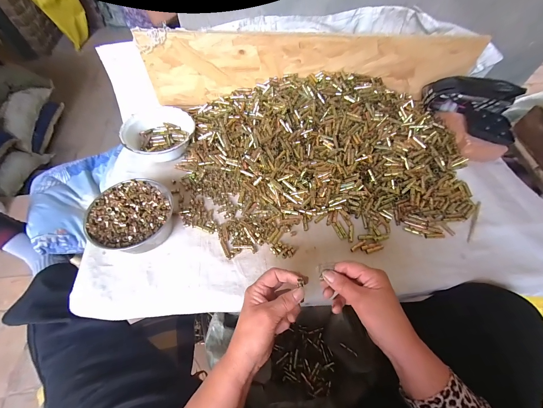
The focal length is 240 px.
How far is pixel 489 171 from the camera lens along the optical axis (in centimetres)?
62.3

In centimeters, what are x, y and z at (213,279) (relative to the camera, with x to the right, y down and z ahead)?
(-11.2, 14.5, 46.3)

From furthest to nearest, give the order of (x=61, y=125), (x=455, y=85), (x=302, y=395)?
(x=61, y=125) → (x=455, y=85) → (x=302, y=395)

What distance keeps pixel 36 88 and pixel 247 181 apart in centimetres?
171.9

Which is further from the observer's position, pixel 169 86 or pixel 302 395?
pixel 169 86

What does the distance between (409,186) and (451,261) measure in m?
0.177

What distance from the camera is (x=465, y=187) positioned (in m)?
0.577

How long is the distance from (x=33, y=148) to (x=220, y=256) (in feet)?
5.260

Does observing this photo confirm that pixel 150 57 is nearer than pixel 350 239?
No

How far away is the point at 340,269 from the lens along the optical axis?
346 mm

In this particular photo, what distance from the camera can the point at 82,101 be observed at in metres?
1.726

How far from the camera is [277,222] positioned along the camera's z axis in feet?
1.760

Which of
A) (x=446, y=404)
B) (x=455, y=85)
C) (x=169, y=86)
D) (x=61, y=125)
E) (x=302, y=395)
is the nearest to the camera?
(x=446, y=404)

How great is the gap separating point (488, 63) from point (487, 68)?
13 mm

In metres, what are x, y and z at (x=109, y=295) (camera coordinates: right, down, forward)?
(-0.297, 0.168, 0.444)

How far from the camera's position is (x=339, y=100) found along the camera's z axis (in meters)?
0.653

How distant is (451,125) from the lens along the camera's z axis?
64.2 cm

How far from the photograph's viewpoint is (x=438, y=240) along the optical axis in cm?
51.0

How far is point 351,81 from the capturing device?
65.2 centimetres

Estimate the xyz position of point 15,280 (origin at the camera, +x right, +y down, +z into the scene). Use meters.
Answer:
(-0.927, 0.277, 0.878)

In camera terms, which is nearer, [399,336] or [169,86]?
[399,336]

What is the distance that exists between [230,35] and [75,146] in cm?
148.4

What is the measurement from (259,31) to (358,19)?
239 millimetres
